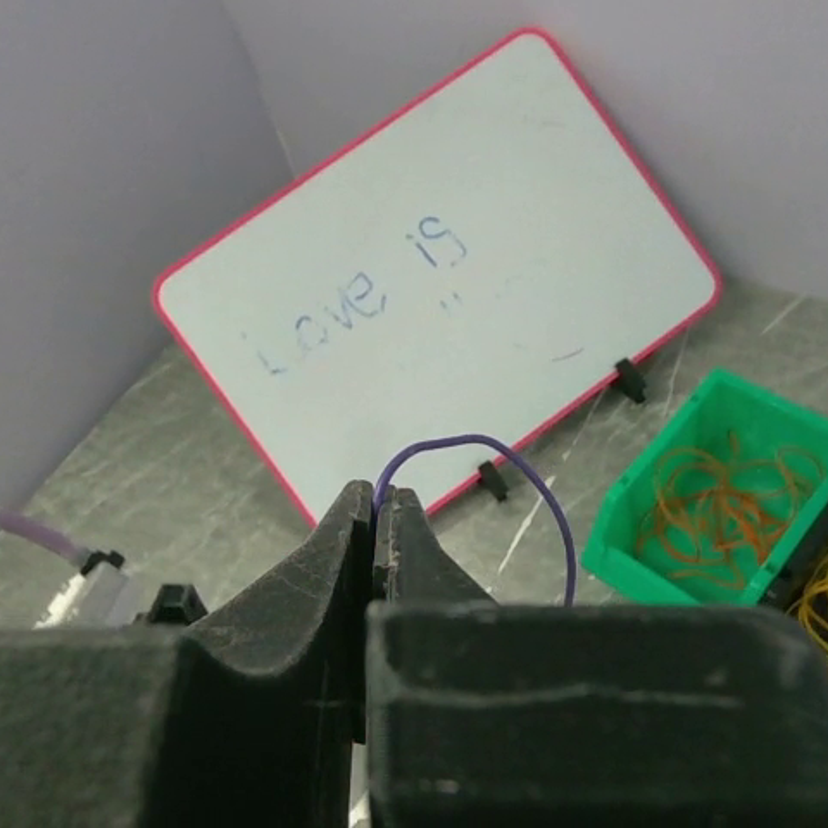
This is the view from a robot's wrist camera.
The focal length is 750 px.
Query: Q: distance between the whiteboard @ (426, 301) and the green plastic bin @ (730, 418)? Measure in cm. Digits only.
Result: 26.4
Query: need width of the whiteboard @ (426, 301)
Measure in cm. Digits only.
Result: 29.6
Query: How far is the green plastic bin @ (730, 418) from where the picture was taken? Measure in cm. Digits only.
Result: 58.6
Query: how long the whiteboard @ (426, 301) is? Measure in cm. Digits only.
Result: 41.6
